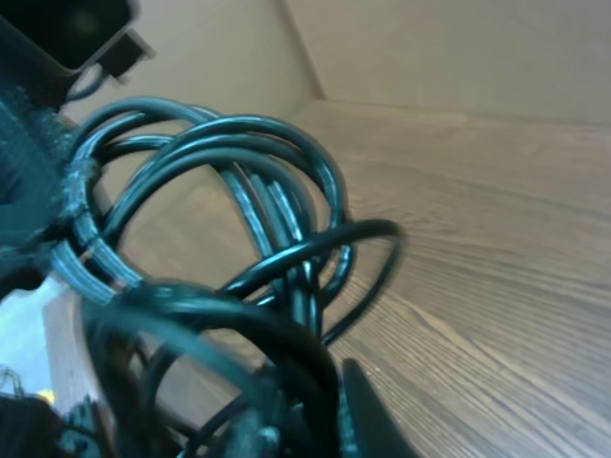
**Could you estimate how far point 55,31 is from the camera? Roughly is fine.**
16 centimeters

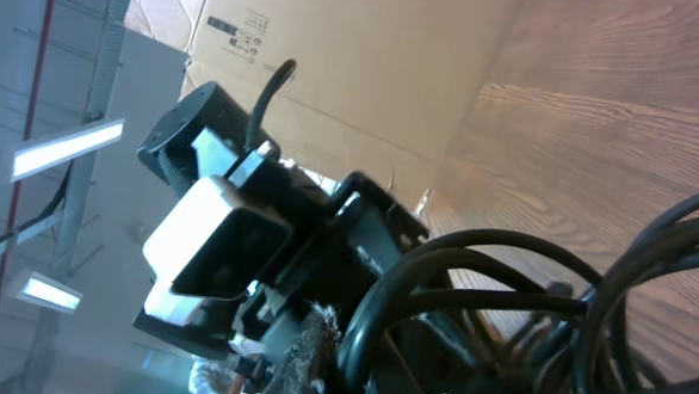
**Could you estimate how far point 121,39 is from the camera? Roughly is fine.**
313 centimeters

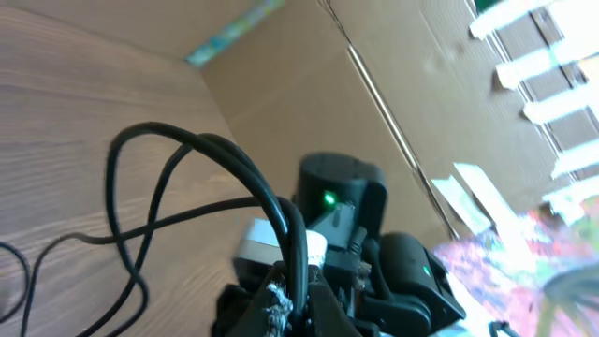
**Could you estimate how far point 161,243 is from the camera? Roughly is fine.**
53 centimeters

